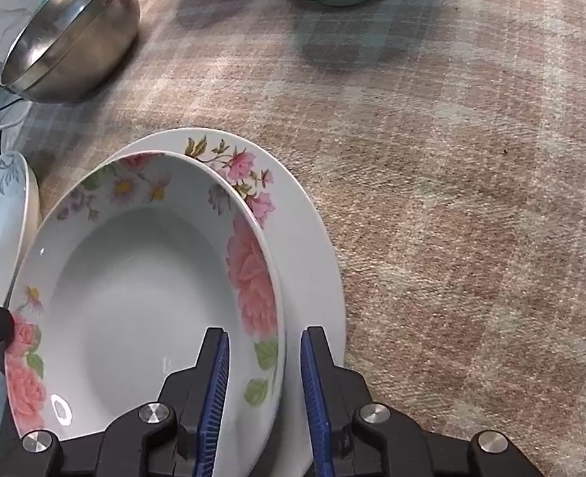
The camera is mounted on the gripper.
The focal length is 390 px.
Q1. please estimate depth for the surface at (x=97, y=391)
In centimetres, please. Format: JSON
A1. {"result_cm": 17.6}

Q2. Which of the two, the surface at (x=386, y=345) or the surface at (x=125, y=388), is further from the camera? Format: JSON
A2. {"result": "surface at (x=125, y=388)"}

Q3. the camera and the surface at (x=137, y=252) less than 37 cm apart? Format: JSON
A3. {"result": true}

Q4. I need to know: is the surface at (x=123, y=51) nearer the camera than the surface at (x=457, y=128) is? Format: JSON
A4. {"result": false}

